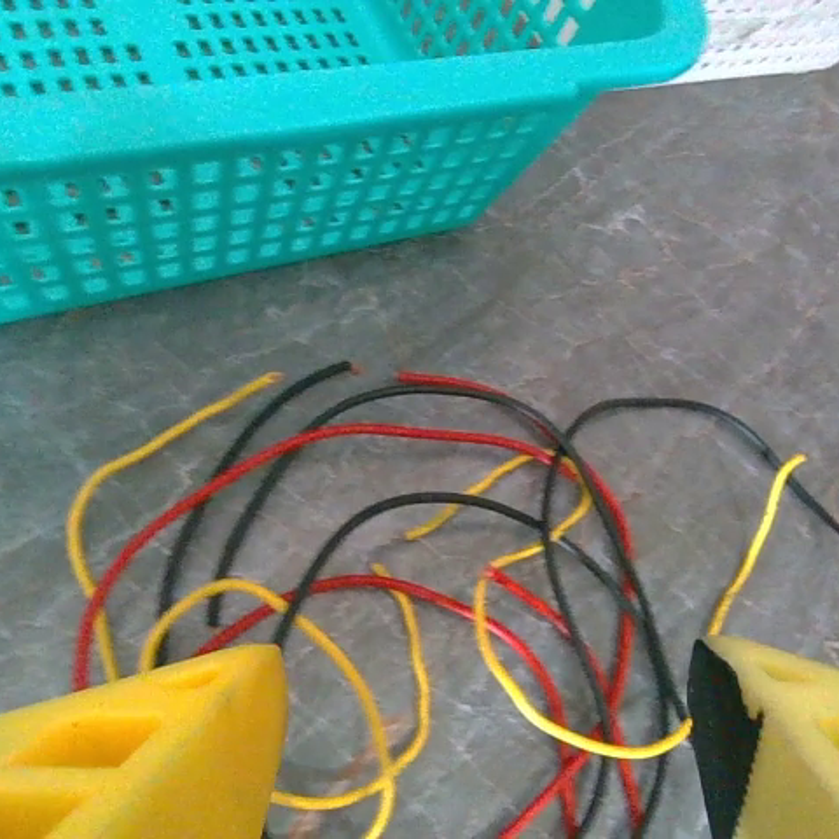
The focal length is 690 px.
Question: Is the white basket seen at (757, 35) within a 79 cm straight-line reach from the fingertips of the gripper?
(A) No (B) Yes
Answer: (B)

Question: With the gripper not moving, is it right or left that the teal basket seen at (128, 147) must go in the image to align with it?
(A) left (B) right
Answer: (B)

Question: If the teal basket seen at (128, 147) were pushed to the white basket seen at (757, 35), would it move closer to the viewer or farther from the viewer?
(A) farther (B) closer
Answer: (A)

